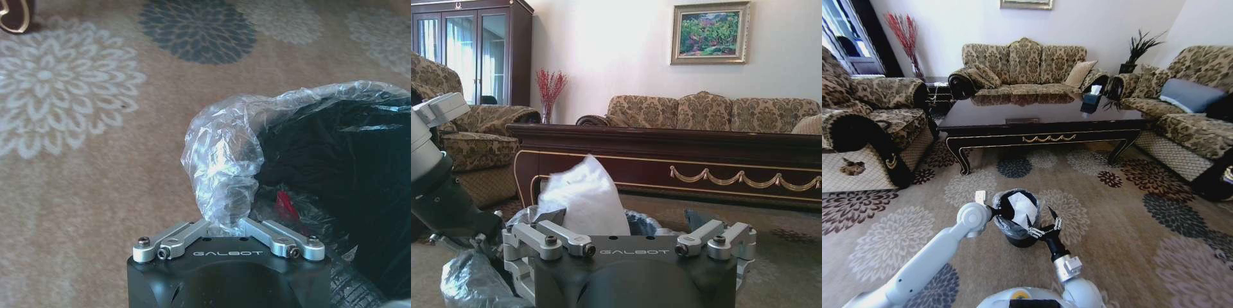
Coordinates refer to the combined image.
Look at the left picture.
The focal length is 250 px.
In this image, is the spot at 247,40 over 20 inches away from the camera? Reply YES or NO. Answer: YES.
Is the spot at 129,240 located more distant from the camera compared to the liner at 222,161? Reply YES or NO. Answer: YES.
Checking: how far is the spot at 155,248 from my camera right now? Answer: The depth is 5.0 inches.
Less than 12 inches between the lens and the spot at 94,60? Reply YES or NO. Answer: NO.
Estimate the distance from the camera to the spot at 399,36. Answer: Its depth is about 39.7 inches.
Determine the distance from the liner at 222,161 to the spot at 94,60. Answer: Just about 24.0 inches.
